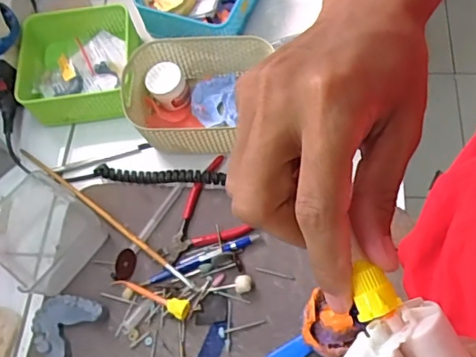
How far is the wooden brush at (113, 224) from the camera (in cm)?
56.5
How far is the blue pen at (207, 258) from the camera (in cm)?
54.3
